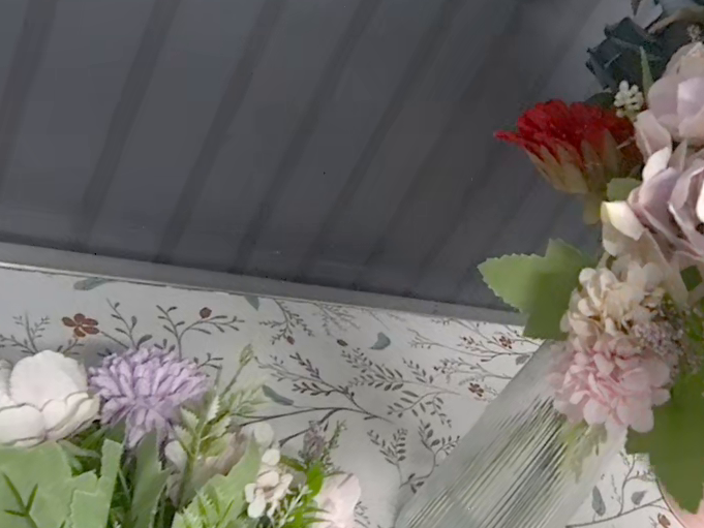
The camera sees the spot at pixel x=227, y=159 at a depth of 53 centimetres.
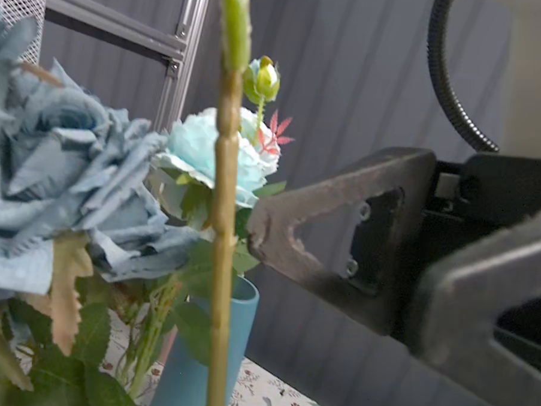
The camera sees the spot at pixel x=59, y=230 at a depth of 12 centimetres.
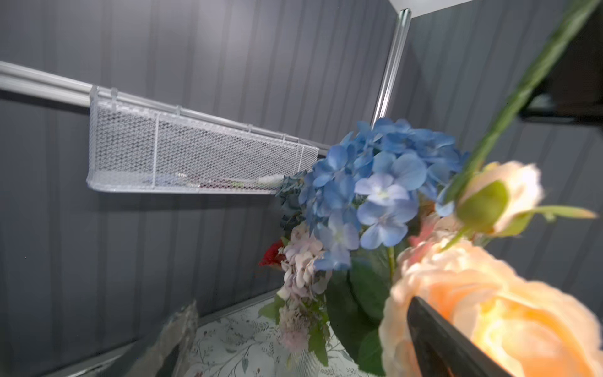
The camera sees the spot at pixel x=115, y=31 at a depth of 30 centimetres.
